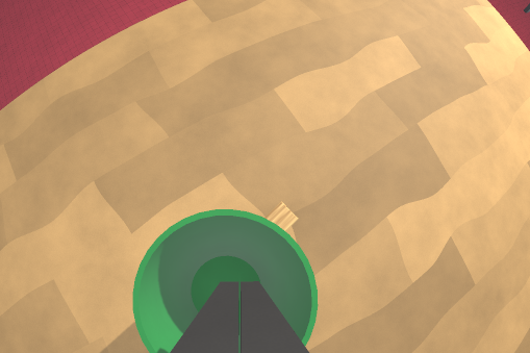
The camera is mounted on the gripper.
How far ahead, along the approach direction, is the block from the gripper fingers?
10.6 cm

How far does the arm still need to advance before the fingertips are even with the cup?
11.0 cm

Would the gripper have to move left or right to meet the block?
right

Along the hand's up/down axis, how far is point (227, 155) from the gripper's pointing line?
up 2.7 cm

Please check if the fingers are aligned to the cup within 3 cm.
nope

